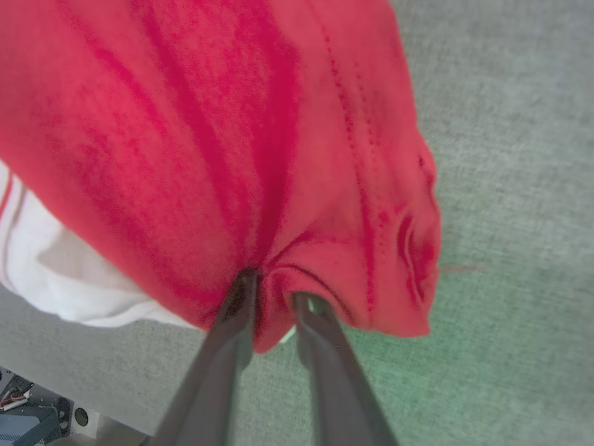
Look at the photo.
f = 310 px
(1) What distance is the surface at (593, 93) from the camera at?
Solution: about 8.9 cm
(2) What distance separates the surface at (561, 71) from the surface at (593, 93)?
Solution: about 1.1 cm
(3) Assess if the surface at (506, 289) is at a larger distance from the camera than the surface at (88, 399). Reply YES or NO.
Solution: NO
